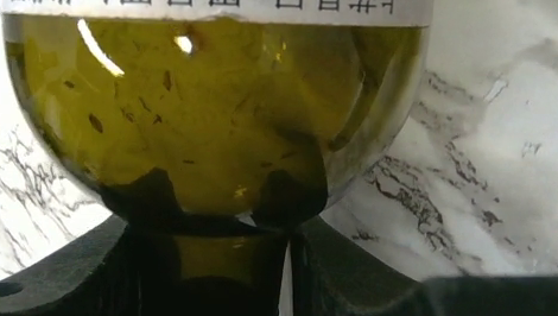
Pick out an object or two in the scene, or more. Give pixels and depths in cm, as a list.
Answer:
- wine bottle (210, 112): 7.7 cm

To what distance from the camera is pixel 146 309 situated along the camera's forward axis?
0.106m

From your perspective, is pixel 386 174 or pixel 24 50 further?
pixel 386 174

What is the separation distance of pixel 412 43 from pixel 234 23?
3.4 cm

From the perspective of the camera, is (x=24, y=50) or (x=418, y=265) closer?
(x=24, y=50)

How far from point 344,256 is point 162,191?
0.112 ft

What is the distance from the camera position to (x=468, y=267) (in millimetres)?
150

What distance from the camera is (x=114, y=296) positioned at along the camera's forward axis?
0.276 feet

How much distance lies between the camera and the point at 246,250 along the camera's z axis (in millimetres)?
105

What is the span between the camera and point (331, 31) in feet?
0.255

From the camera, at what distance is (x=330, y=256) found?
0.303 feet

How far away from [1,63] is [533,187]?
0.665 feet

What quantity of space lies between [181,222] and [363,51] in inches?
1.63

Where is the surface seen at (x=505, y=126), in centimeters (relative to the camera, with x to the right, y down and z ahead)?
(5.8, -0.8, 13.6)

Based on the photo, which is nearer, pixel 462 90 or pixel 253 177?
pixel 253 177

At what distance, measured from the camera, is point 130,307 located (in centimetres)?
9.5

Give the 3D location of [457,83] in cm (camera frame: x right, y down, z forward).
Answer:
(4.7, -2.0, 13.8)

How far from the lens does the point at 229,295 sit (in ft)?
0.355
